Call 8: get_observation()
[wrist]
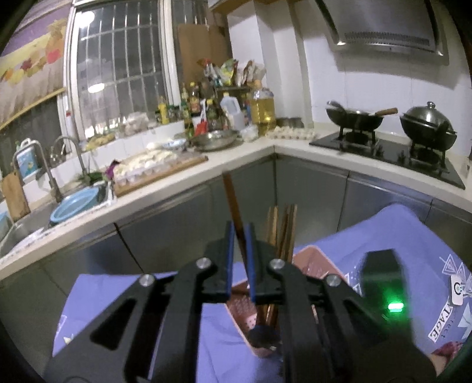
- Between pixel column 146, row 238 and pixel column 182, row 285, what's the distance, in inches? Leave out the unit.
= 23.4
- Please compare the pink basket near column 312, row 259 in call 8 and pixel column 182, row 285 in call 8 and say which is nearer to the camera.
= pixel column 182, row 285 in call 8
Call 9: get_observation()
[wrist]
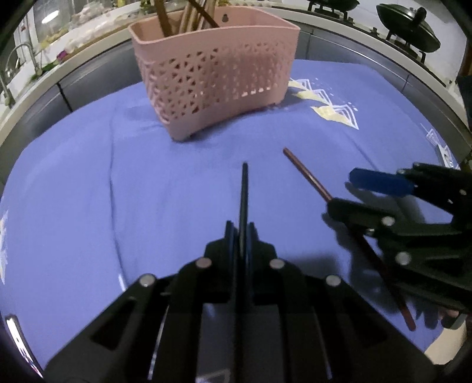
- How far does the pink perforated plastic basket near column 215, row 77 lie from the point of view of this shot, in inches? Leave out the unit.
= 5.4
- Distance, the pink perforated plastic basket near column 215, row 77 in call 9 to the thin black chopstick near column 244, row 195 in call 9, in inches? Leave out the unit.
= 4.1
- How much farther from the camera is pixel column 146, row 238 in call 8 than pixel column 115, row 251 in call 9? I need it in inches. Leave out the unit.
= 17.5
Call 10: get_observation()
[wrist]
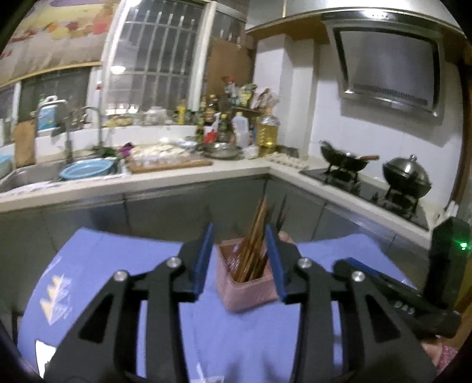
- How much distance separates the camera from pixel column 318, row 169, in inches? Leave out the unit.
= 41.9
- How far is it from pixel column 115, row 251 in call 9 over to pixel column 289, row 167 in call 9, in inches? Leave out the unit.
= 6.5
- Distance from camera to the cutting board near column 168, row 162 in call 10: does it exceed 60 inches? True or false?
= False
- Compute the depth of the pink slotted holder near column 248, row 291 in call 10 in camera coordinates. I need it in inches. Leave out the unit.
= 10.9
